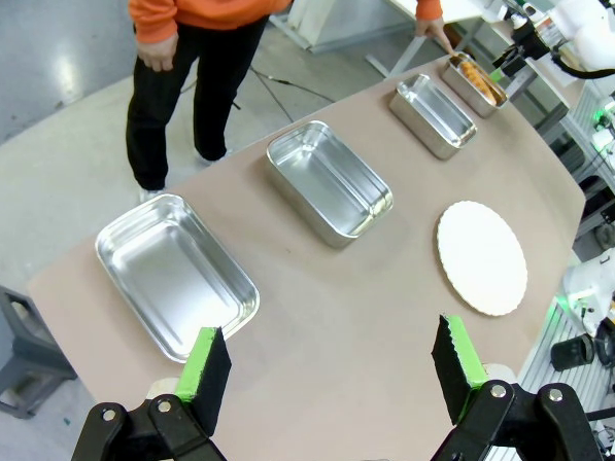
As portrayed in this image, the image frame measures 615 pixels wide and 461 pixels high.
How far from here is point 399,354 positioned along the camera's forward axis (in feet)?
1.67

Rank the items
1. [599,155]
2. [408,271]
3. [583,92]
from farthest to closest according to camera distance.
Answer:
[583,92] → [599,155] → [408,271]

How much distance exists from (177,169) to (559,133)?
210.9 centimetres

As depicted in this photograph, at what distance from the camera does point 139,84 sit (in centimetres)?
89.3

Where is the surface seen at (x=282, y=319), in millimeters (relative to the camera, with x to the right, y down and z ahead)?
(-32, 116, 475)

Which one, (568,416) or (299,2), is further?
(299,2)

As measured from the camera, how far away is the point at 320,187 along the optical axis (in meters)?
0.59

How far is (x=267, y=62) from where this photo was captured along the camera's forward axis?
194.8 cm

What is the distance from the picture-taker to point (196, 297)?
0.45 m

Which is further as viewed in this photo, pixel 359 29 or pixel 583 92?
pixel 359 29

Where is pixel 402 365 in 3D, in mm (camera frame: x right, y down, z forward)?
(136, 194, 501)

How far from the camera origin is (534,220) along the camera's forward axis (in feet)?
2.49

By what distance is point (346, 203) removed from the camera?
59.1 cm

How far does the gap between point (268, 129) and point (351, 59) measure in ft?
2.87

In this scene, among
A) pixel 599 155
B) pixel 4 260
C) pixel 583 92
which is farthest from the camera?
pixel 583 92

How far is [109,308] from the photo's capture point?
1.308ft

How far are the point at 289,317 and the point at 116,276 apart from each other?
0.23 m

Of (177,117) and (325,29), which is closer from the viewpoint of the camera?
(177,117)

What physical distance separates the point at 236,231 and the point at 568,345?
0.85 meters

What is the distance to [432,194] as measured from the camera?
0.67m

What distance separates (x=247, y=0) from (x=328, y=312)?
64.1 centimetres

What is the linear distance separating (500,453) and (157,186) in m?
1.36

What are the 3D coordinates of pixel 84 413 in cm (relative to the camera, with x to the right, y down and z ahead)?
(-71.9, 59.2, 95.6)
